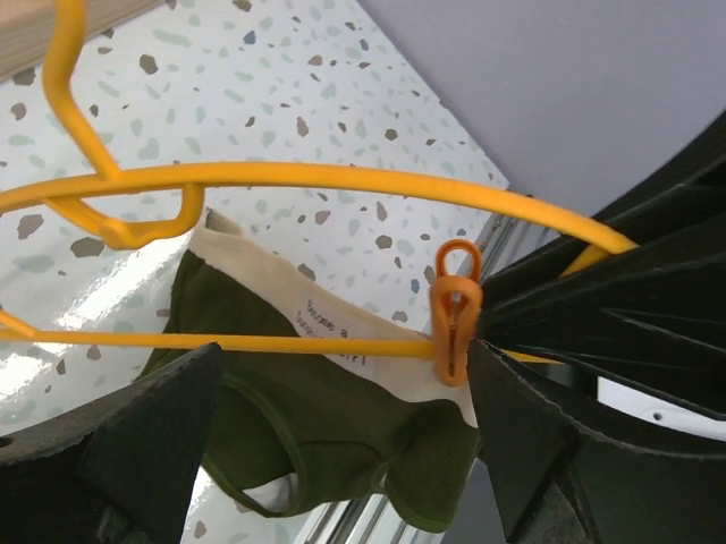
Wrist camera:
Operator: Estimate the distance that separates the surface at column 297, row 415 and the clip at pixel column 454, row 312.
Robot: roughly 20.5 cm
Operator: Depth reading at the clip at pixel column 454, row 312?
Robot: roughly 15.0 cm
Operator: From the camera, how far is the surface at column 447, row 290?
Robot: roughly 14.4 cm
